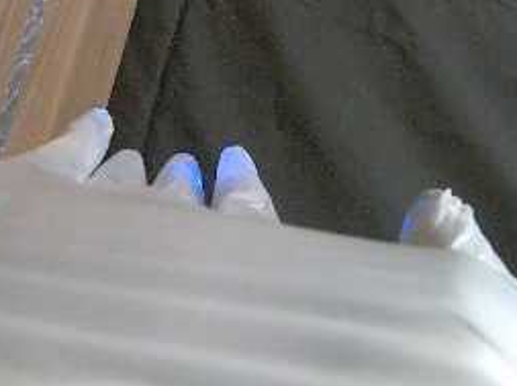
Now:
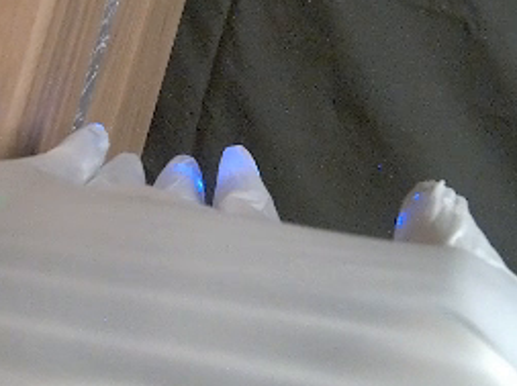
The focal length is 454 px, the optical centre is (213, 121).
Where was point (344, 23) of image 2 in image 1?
[287, 44]
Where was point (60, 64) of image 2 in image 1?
out of view
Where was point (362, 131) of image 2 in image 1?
[306, 149]
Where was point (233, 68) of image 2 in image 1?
[180, 88]
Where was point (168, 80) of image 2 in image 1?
[115, 100]
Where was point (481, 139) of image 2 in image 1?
[418, 155]
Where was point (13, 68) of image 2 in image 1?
out of view
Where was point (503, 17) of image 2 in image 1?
[436, 39]
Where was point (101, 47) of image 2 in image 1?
[23, 65]
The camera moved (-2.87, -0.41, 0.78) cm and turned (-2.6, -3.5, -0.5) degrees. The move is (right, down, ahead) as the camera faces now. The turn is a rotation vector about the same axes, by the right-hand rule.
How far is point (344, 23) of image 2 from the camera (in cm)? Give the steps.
In image 1: (287, 44)
Lens distortion: small, but non-square pixels can throw off triangulation
Depth ≈ 52.2 cm
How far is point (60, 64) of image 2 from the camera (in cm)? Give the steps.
In image 1: out of view, so can't triangulate
Depth ≈ 20.6 cm
